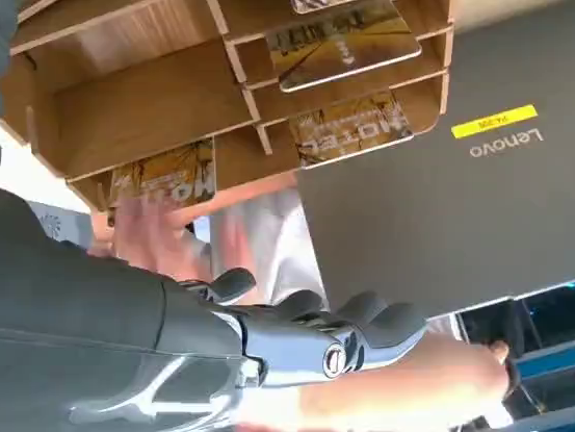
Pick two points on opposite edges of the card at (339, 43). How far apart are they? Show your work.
Physical span ≈ 5.3 cm
Edges: (272, 63), (406, 24)
Span in pixels = √((406 − 272)² + (63 − 24)²) = 140 px
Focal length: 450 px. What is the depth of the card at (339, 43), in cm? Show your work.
Distance from the camera = focal length × physical span / span in pixels = 450 × 5.3 / 140 = 17.0 cm
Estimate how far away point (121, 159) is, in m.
0.22
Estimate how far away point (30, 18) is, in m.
0.17
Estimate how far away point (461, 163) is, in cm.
36.3
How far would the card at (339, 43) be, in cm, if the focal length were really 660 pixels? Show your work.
Distance from the camera = focal length × physical span / span in pixels = 660 × 5.3 / 140 = 25.0 cm
